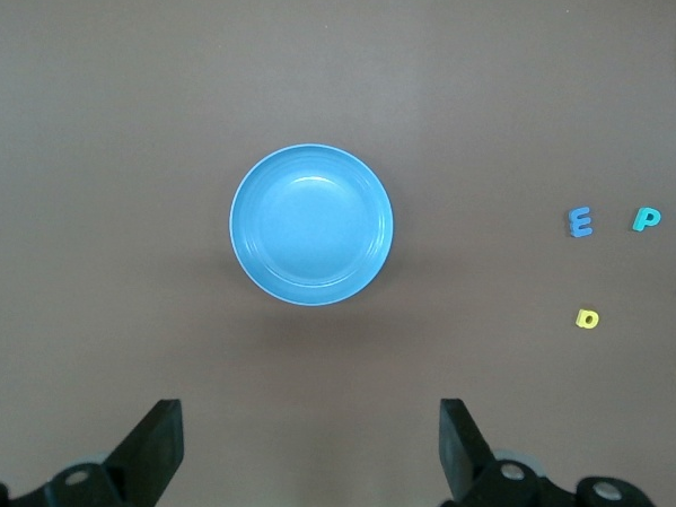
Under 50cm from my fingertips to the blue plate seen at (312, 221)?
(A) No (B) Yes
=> (B)
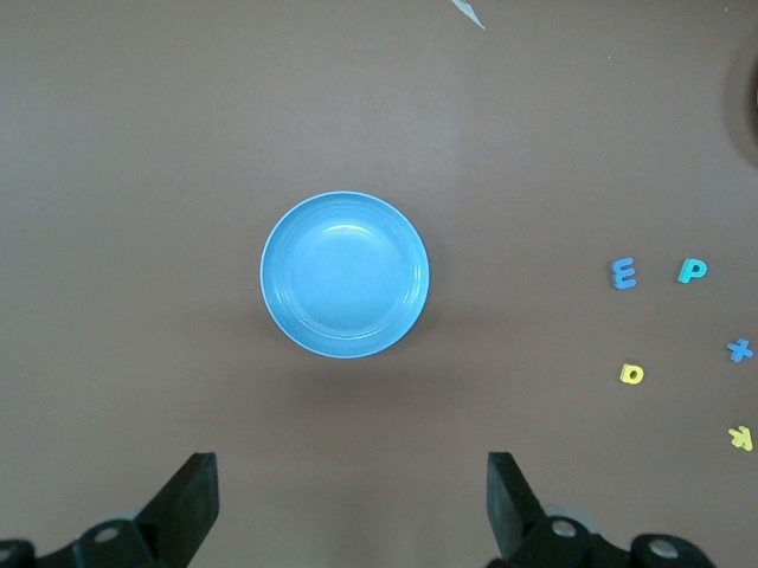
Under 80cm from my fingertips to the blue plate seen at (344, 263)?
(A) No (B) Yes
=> (B)
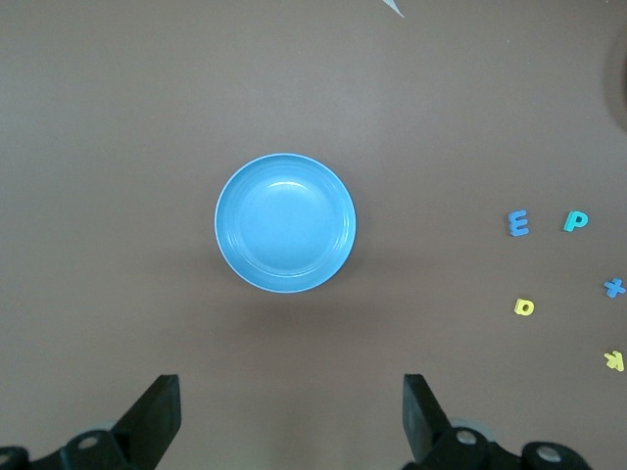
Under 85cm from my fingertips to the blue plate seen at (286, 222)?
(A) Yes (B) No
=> (A)
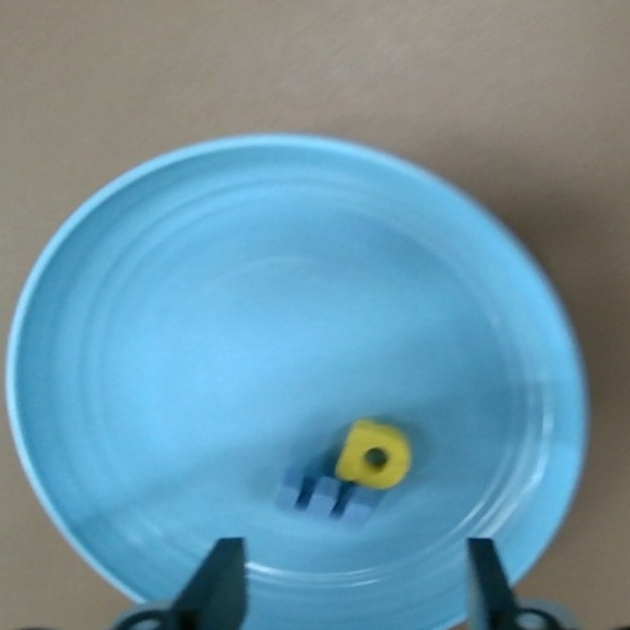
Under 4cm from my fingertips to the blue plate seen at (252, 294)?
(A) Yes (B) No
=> (B)
